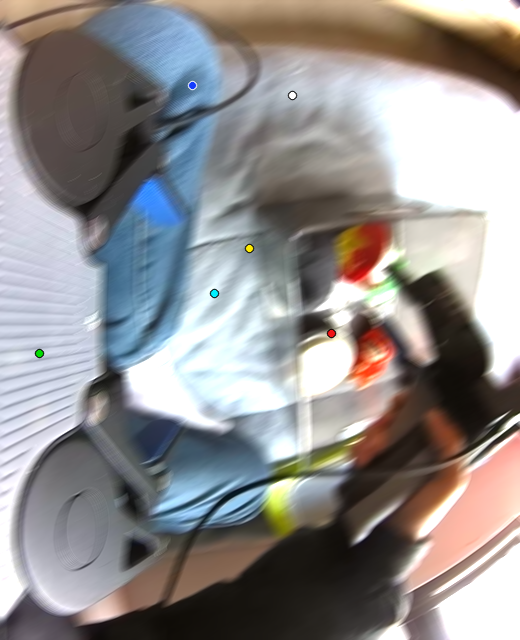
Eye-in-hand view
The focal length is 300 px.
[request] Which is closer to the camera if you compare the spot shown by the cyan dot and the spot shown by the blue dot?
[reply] the spot shown by the blue dot
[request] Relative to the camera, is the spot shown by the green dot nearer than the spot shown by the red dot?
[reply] yes
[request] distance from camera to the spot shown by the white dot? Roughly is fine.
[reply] about 0.23 metres
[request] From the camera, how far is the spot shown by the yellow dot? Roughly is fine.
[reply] about 0.31 metres
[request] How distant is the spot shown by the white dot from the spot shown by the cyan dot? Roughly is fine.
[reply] about 0.23 metres
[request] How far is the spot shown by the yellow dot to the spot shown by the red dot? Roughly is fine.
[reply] about 0.14 metres
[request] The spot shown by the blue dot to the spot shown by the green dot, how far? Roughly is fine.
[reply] about 0.16 metres
